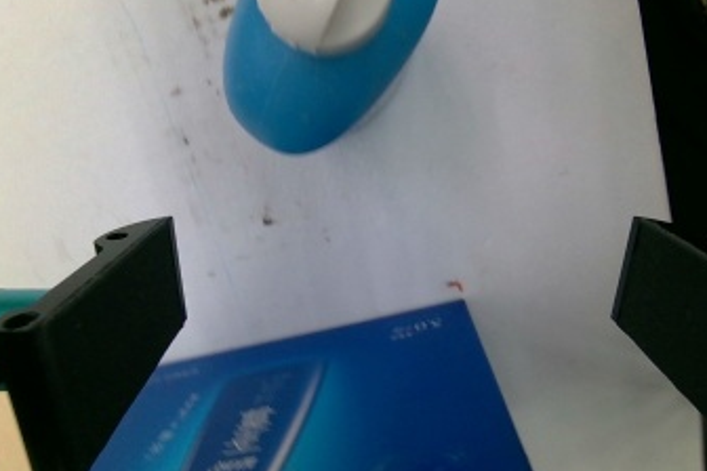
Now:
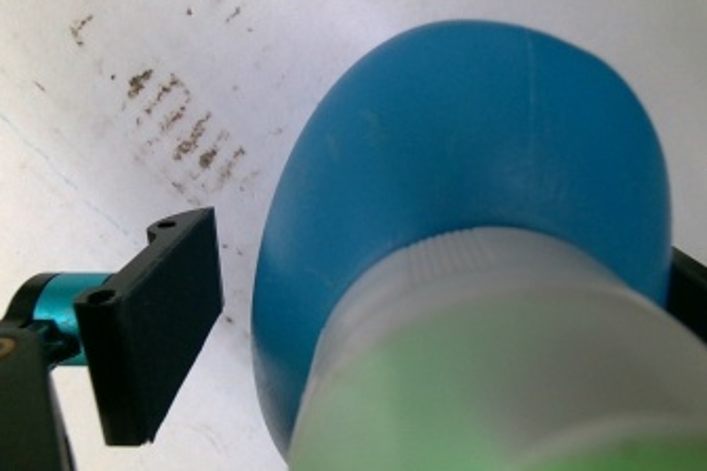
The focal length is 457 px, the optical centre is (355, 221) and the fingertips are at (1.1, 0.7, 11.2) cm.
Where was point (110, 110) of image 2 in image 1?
out of view
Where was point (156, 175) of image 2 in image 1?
[185, 9]
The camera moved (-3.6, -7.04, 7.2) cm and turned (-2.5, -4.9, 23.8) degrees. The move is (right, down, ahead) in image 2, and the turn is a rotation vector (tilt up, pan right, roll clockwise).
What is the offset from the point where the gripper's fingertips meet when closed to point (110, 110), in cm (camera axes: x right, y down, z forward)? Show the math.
Same point in image 1: out of view, so can't triangulate
Estimated depth ~ 21.4 cm
Right of the camera ~ -11.6 cm
Down from the camera ~ -5.3 cm
From the fingertips = (right, down, depth) - fingertips = (-11.6, -5.3, 21.4) - (1.1, 0.7, 11.2) = (-12.7, -6.0, 10.2) cm
Would closing now pinch that exact spot? no
